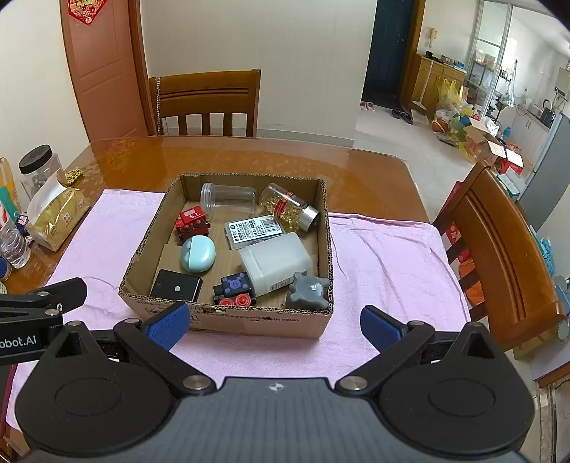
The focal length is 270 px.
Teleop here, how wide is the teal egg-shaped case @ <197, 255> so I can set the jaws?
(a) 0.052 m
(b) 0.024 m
(a) 0.052 m
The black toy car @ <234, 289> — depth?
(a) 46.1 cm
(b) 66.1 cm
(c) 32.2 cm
(c) 32.2 cm
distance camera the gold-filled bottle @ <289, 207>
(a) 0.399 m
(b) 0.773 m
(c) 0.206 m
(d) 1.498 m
(a) 0.399 m
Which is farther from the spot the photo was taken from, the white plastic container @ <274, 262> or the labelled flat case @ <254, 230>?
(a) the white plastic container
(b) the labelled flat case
(b) the labelled flat case
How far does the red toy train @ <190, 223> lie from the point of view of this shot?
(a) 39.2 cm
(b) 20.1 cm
(a) 39.2 cm
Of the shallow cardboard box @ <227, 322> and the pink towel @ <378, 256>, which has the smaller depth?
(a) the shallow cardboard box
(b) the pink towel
(a) the shallow cardboard box
